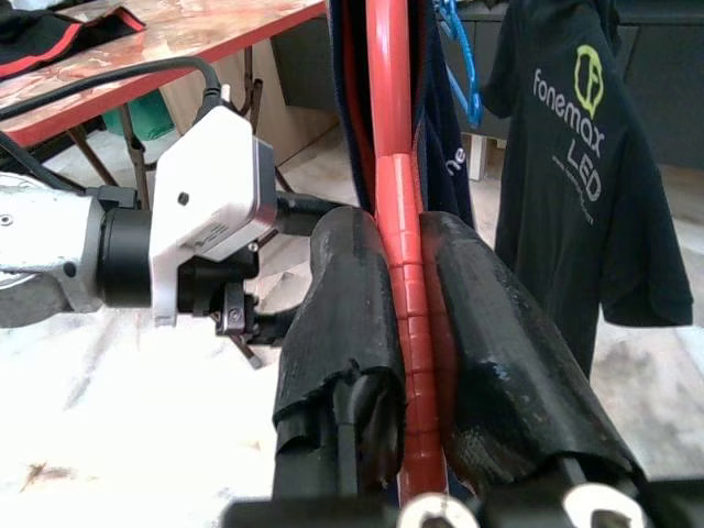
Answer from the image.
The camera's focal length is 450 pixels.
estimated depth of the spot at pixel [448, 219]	8.9 centimeters
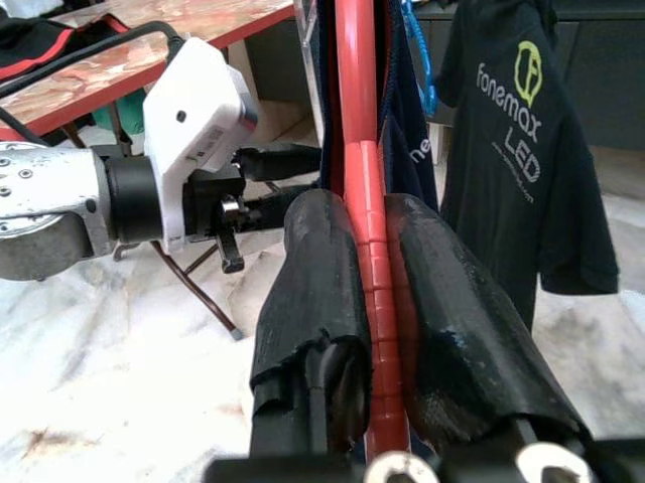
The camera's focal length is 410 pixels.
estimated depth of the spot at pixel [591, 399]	84.2 centimeters
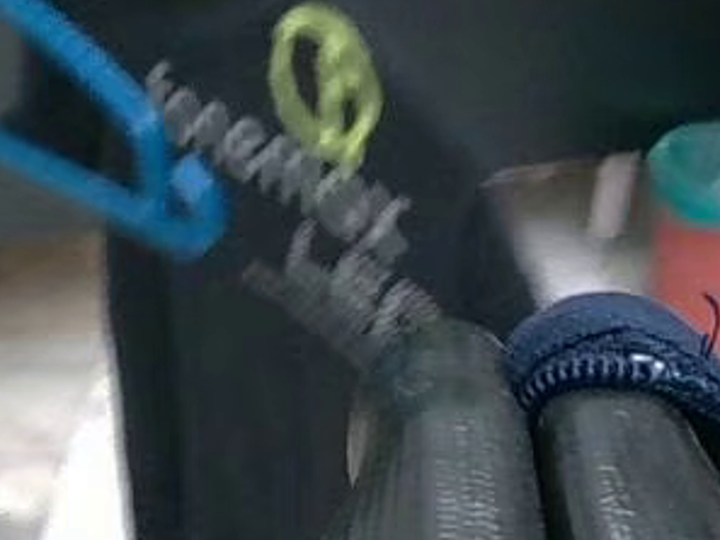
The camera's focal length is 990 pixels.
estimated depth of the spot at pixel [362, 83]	37.7 centimeters
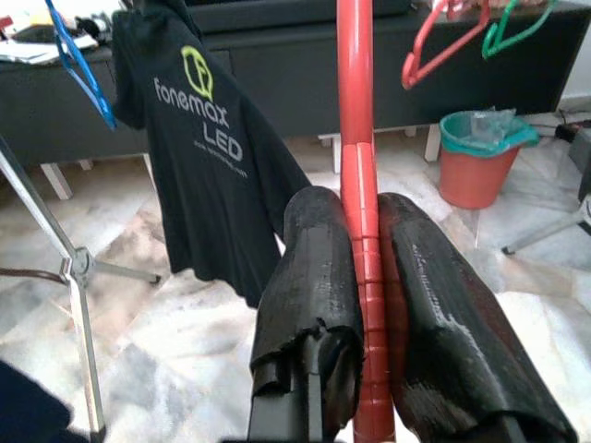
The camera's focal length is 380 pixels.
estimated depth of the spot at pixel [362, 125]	9.5 centimeters
